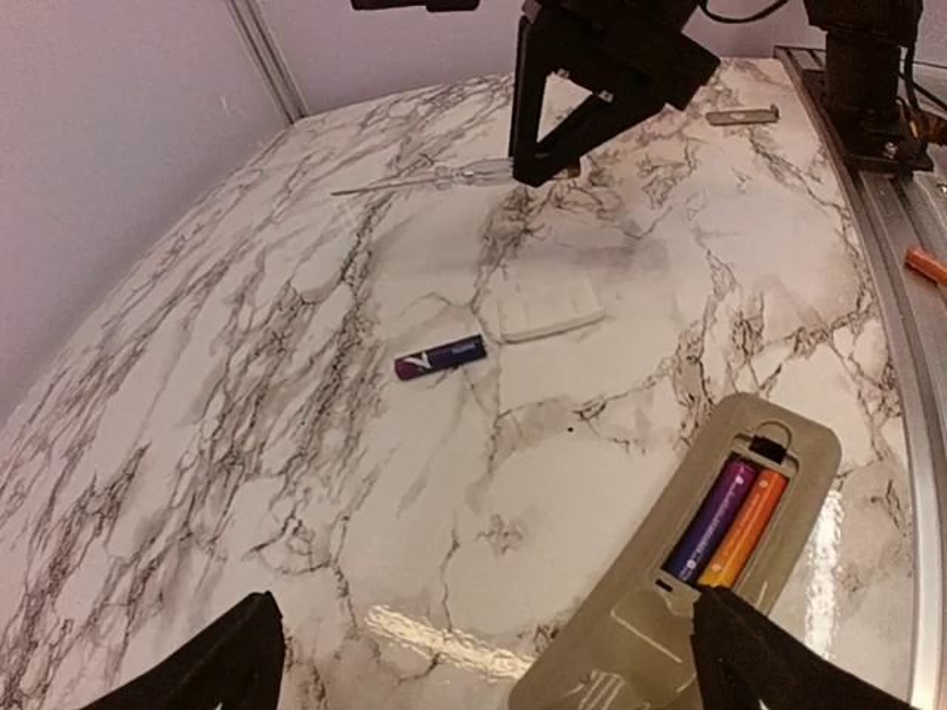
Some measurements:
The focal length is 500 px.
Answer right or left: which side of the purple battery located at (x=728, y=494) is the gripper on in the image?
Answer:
Left
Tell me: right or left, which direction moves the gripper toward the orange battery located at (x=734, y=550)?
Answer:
Right
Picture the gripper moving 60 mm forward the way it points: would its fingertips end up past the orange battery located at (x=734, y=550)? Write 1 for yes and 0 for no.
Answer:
1
